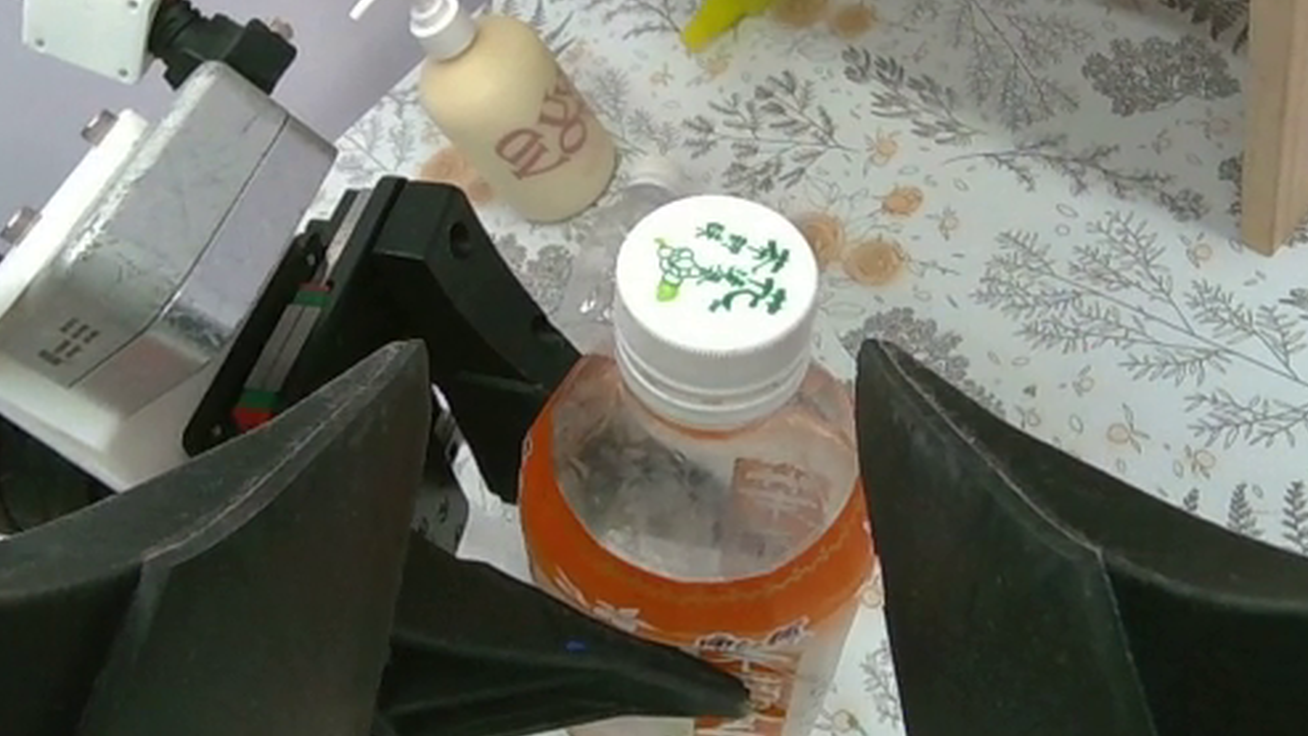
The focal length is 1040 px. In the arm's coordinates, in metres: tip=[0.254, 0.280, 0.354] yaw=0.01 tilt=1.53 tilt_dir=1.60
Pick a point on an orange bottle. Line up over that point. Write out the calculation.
Orange bottle: at (692, 512)
Spot straight below the gripper: (643, 371)
Error right in the picture ≈ -0.006 m, ignoring height (the point only appears right of the landing spot because of the viewpoint)
Error up in the picture ≈ -0.007 m
Picture right, in the arm's axes = (cos(yaw), sin(yaw)) = (cos(0.01), sin(0.01)) = (1.000, 0.010)
Picture up, in the arm's axes = (-sin(yaw), cos(yaw)) = (-0.010, 1.000)
Move = error right × picture right + error up × picture up = -0.006 × (1.000, 0.010) + (-0.007) × (-0.010, 1.000) = (-0.006, -0.007) m
Goal = tip + move = (0.254, 0.280) + (-0.006, -0.007) = (0.248, 0.273) m
Length of the move = √((-0.006)² + (-0.007)²) = 0.009 m
Already lined up (within 0.02 m)? 0.009 < 0.02, so yes
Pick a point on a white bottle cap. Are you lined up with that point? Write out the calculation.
White bottle cap: at (716, 276)
Spot straight below the gripper: (643, 371)
Error right in the picture ≈ 0.014 m
Error up in the picture ≈ 0.009 m
Picture right, in the arm's axes = (cos(yaw), sin(yaw)) = (cos(0.01), sin(0.01)) = (1.000, 0.010)
Picture up, in the arm's axes = (-sin(yaw), cos(yaw)) = (-0.010, 1.000)
Move = error right × picture right + error up × picture up = 0.014 × (1.000, 0.010) + 0.009 × (-0.010, 1.000) = (0.014, 0.009) m
Goal = tip + move = (0.254, 0.280) + (0.014, 0.009) = (0.268, 0.289) m
Length of the move = √(0.014² + 0.009²) = 0.017 m
Lined up (within 0.02 m)? 0.017 < 0.02, so yes
